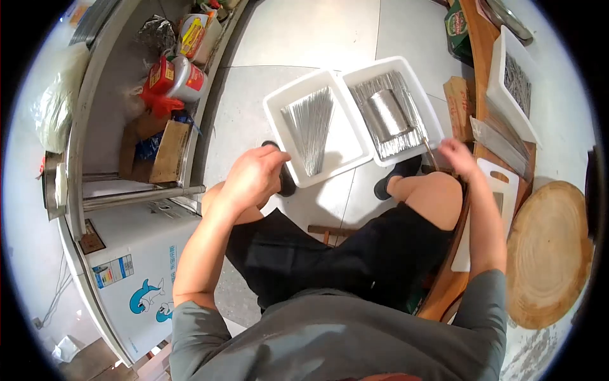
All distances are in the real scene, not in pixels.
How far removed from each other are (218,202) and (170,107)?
664 millimetres

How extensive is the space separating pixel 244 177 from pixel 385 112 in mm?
571

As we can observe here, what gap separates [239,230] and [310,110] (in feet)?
2.05

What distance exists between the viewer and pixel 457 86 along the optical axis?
544 millimetres

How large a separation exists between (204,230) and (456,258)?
696mm

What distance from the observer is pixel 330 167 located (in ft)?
2.65

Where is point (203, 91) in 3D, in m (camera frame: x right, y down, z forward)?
(-0.477, -0.485, 0.737)

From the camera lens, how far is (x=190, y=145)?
78.5cm

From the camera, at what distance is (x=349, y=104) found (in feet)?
2.19

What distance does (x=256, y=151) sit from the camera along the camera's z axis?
32.1cm

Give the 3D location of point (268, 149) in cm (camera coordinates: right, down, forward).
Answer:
(-6.1, -7.5, 31.9)

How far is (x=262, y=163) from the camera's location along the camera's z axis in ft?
0.96

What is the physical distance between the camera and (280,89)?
2.358 ft

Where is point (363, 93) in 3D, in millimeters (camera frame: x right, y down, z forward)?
(252, -431, 728)

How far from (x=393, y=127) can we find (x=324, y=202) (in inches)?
16.89

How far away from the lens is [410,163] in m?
0.72

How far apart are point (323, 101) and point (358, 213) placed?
517 millimetres

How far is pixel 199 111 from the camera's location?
76.3 centimetres
